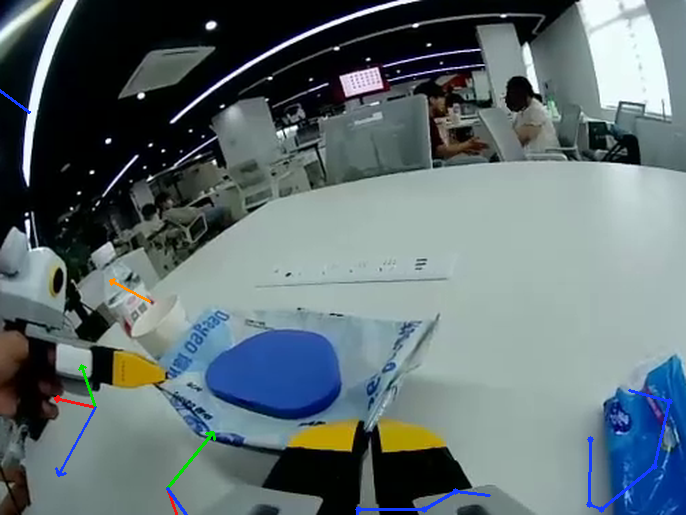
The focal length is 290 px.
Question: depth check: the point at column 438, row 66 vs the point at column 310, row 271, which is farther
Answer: I think the point at column 438, row 66.

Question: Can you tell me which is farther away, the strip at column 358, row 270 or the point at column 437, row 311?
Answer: That's the strip at column 358, row 270.

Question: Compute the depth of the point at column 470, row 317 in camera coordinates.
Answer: About 24.5 cm from the camera.

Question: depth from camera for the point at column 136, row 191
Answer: It's about 476.4 cm away.

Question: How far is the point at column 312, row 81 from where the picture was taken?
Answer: Roughly 512.8 cm from the viewpoint.

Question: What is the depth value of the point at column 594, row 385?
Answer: I'd estimate 13.2 cm.

